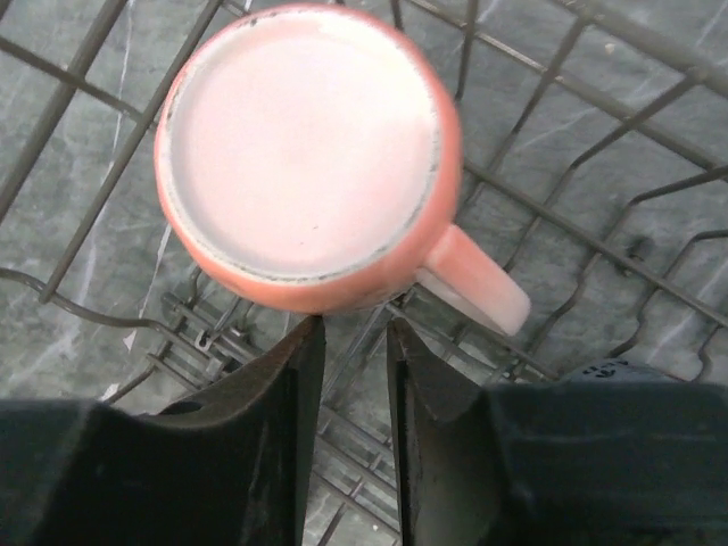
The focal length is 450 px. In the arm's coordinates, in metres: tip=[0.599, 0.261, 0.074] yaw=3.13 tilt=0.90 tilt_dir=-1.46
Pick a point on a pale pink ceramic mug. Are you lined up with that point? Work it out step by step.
Pale pink ceramic mug: at (309, 154)
Where the gripper would land if lowered vertically: (363, 320)
Gap right in the picture ≈ -0.008 m
Gap up in the picture ≈ 0.046 m
Picture right, in the arm's axes = (cos(yaw), sin(yaw)) = (cos(3.13), sin(3.13)) = (-1.000, 0.012)
Picture up, in the arm's axes = (-sin(yaw), cos(yaw)) = (-0.012, -1.000)
Move = gap right * picture right + gap up * picture up = -0.008 * (-1.000, 0.012) + 0.046 * (-0.012, -1.000) = (0.007, -0.046) m
New position = tip + move = (0.599, 0.261) + (0.007, -0.046) = (0.606, 0.215) m
Distance to move = sqrt(0.007^2 + (-0.046)^2) = 0.047 m
Lined up (within 0.02 m)? 0.047 >= 0.02, so no
